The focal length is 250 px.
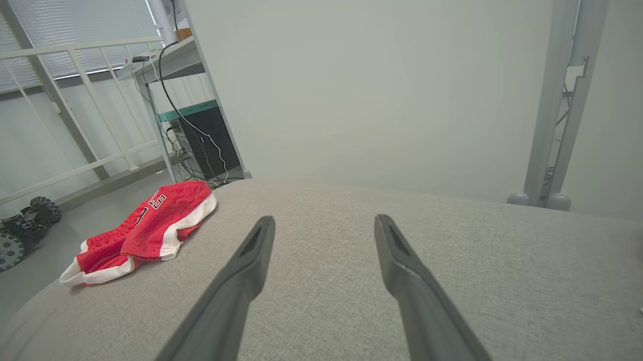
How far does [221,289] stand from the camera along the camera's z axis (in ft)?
0.224

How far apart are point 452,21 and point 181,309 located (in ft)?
2.030

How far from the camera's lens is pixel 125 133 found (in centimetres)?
214.5

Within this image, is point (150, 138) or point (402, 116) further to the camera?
point (150, 138)

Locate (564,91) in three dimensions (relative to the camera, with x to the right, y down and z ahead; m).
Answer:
(0.427, -0.193, 0.411)

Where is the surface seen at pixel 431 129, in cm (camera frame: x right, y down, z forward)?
(25.1, -16.5, 56.2)

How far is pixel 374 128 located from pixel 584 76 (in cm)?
39.3

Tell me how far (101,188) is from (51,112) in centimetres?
64.0

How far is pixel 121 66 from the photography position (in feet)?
6.548

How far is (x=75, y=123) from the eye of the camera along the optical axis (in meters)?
1.833

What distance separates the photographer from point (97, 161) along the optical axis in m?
2.001

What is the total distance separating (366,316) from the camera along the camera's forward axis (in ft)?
0.627

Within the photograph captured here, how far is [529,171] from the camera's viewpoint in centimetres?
49.6

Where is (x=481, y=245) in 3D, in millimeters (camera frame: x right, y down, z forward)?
(155, 43, 236)

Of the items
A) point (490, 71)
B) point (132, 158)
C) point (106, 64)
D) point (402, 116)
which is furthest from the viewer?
point (132, 158)

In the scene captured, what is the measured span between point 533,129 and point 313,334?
546 millimetres

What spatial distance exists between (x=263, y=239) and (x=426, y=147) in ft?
1.923

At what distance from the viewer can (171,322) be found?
0.755 feet

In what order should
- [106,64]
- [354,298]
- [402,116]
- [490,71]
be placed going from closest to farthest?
[354,298]
[490,71]
[402,116]
[106,64]

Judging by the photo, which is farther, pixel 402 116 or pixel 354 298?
pixel 402 116

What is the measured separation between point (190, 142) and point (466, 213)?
5.949 feet

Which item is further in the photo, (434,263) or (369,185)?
(369,185)

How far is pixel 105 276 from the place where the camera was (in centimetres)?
30.9
